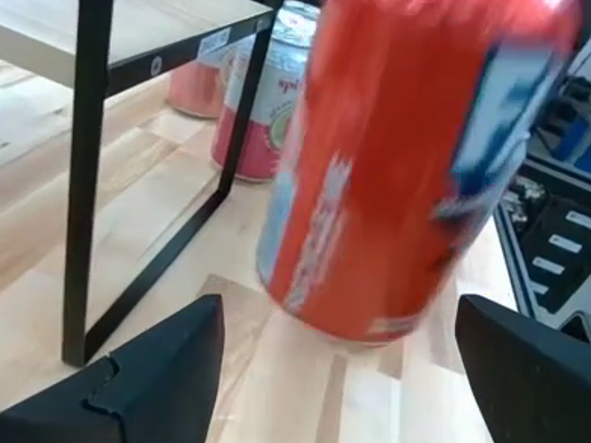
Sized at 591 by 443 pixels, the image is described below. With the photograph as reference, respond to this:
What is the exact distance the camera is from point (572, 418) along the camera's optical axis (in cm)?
6.9

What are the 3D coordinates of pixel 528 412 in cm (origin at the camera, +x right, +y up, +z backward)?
(3.8, -3.1, -7.9)

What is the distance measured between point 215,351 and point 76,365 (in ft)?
0.53

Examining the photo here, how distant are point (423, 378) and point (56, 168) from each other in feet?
1.01

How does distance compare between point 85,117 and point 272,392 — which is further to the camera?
point 272,392

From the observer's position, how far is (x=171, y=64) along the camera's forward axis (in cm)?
18.8

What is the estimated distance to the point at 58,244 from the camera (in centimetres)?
30.6

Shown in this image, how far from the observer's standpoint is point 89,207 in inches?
7.12

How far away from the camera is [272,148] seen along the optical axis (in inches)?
16.28

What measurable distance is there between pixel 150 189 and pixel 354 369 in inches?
8.42

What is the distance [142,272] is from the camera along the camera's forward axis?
30.8 cm

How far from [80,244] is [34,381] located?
8.1cm

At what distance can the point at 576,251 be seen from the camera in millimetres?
629

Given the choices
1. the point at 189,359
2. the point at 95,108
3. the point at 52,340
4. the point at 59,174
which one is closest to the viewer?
the point at 189,359

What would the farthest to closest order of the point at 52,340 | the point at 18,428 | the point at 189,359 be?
the point at 52,340 > the point at 189,359 > the point at 18,428

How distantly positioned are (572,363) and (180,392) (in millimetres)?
60

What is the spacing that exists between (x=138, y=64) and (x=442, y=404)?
25.2cm

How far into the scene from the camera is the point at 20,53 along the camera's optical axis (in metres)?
0.17

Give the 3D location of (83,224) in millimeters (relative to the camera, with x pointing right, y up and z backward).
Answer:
(-80, -1, -184)

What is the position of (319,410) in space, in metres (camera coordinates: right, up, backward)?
(0.013, -0.101, -0.261)

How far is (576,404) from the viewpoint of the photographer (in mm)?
67

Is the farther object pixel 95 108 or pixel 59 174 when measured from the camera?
pixel 59 174

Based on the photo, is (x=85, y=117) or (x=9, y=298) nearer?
(x=85, y=117)
